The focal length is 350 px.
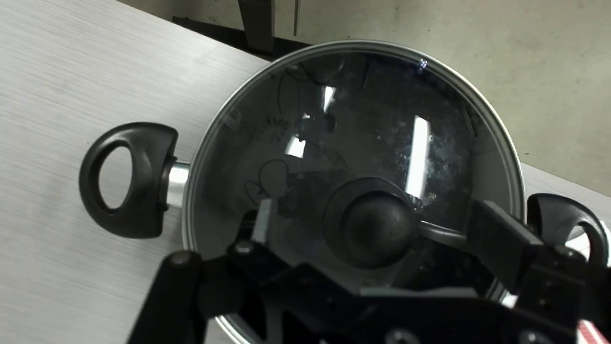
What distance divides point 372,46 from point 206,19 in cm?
100.8

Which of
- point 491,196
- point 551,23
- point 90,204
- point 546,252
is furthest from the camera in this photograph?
point 551,23

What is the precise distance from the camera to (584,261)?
118 mm

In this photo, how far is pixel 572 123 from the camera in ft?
4.209

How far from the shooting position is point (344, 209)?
21.9 cm

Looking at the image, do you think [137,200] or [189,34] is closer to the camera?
[137,200]

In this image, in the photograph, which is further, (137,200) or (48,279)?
(48,279)

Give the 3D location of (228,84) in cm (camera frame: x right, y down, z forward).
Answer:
(-7.7, -8.7, 34.6)

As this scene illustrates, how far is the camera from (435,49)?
4.043 ft

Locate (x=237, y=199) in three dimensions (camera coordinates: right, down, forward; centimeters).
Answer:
(-5.1, 2.0, 25.7)

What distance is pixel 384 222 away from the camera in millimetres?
205

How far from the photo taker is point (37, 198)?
1.095ft

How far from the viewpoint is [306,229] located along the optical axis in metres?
0.249

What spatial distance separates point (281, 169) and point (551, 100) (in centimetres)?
139.6

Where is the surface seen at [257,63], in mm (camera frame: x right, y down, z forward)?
(-49, -109, 347)

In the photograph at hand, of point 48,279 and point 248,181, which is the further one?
point 48,279

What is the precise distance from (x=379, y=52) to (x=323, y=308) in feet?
0.682

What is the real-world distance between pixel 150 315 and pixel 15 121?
0.347 m

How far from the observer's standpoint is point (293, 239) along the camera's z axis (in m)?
0.253

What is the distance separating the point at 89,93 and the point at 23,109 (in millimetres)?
62

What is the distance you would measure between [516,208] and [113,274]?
360 millimetres

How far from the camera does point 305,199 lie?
24.7 cm

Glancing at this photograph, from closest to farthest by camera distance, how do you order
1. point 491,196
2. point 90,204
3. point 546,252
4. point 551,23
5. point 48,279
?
point 546,252 → point 90,204 → point 491,196 → point 48,279 → point 551,23
